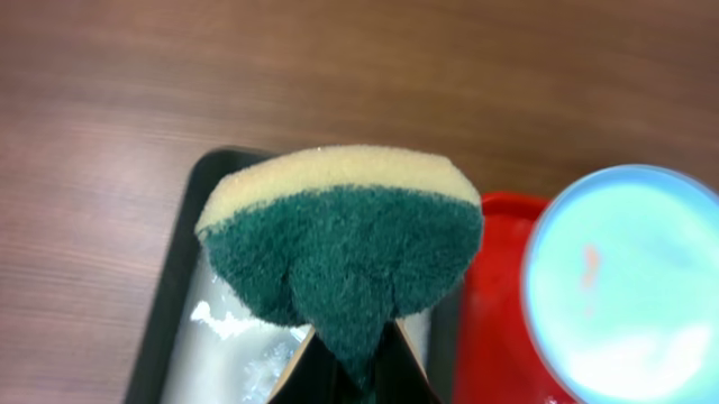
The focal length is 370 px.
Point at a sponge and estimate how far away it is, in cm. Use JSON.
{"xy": [338, 229], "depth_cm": 6.8}
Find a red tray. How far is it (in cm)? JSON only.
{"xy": [502, 375], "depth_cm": 26.3}
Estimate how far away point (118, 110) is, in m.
0.28
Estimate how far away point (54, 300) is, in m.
0.24
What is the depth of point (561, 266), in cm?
27.1
